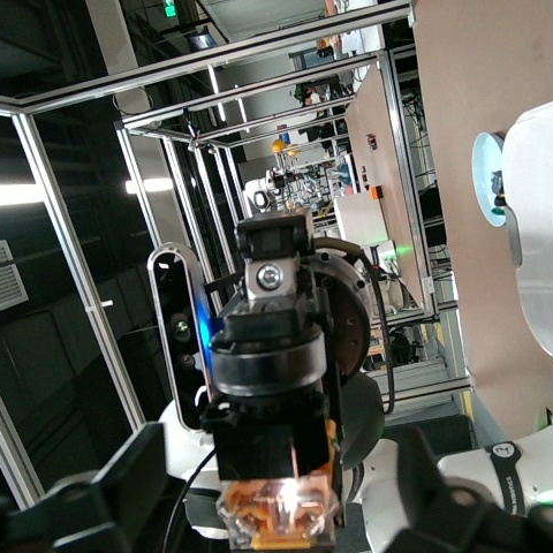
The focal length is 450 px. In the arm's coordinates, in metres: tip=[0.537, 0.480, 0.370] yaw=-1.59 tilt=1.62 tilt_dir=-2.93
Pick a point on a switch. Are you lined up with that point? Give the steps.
Switch: pixel (281, 508)
Where the gripper would land if it went straight down: right of the image
Offset right in the image ≈ 0.043 m (as if seen from straight overhead; perspective puts the point's pixel left of the landing spot)
Offset up in the image ≈ -0.010 m
Image right, in the arm's axes = (cos(yaw), sin(yaw)) = (cos(-1.59), sin(-1.59)) = (-0.019, -1.000)
Image up, in the arm's axes = (-sin(yaw), cos(yaw)) = (1.000, -0.019)
Move = offset right * image right + offset up * image up = 0.043 * (-0.019, -1.000) + (-0.010) * (1.000, -0.019) = (-0.011, -0.043) m
New position = tip + move = (0.537, 0.480) + (-0.011, -0.043) = (0.526, 0.437) m
Length of the move = sqrt((-0.011)^2 + (-0.043)^2) = 0.044 m
Lined up (within 0.02 m)? 0.044 >= 0.02, so no
